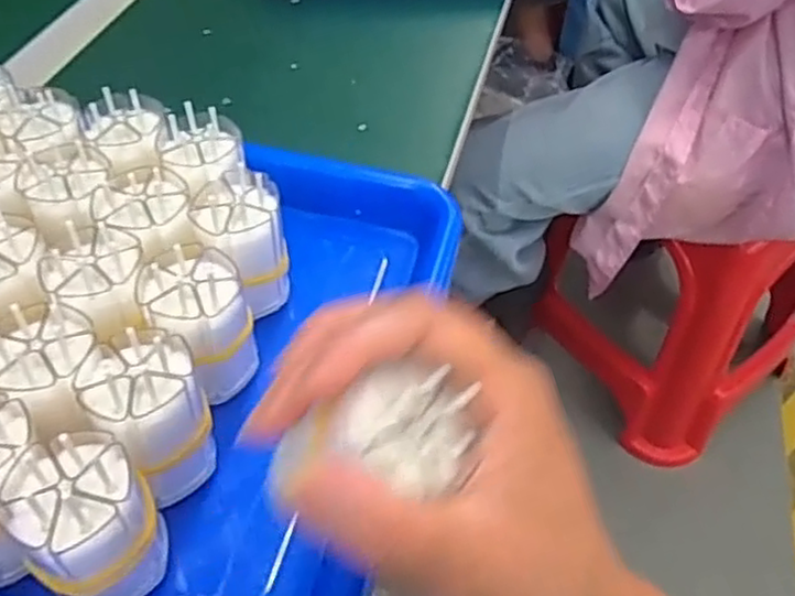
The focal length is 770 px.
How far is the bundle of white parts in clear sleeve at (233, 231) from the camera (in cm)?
35.1
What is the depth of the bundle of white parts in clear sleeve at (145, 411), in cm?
28.6
